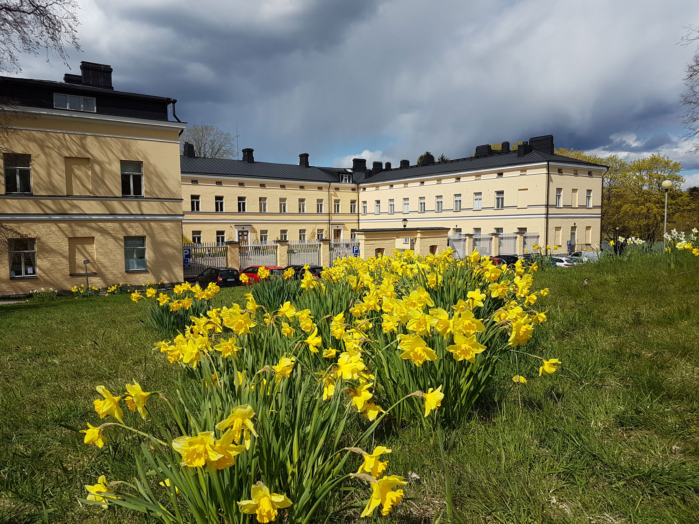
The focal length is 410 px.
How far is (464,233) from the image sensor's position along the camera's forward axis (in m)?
37.9

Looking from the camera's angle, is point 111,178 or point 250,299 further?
point 111,178

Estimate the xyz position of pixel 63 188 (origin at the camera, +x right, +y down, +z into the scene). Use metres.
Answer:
(-12.95, -3.35, 18.56)

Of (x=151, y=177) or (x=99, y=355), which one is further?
(x=151, y=177)

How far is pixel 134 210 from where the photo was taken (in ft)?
65.7

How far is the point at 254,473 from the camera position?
5.41 ft

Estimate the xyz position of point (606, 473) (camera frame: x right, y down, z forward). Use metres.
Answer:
(1.47, 1.20, 2.33)

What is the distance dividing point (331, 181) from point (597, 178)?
25484mm

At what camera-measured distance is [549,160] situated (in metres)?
31.6

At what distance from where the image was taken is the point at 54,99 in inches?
719

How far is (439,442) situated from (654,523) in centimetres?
105

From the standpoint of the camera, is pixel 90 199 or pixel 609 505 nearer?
pixel 609 505

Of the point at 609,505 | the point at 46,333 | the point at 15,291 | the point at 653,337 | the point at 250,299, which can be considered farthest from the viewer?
the point at 15,291

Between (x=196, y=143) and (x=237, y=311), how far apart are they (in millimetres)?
49776

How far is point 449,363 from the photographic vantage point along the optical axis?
8.84 ft

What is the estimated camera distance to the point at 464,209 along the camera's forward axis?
3834 cm

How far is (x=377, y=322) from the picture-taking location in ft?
13.0

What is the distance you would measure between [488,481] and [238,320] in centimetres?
175

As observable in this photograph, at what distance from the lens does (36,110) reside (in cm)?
1759

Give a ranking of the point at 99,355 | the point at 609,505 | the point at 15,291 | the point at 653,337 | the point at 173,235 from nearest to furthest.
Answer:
the point at 609,505
the point at 653,337
the point at 99,355
the point at 15,291
the point at 173,235

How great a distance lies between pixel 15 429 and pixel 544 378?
4.59m

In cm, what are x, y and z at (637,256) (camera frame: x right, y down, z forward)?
(578, -10, 823)

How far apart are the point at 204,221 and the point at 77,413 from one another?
3676cm
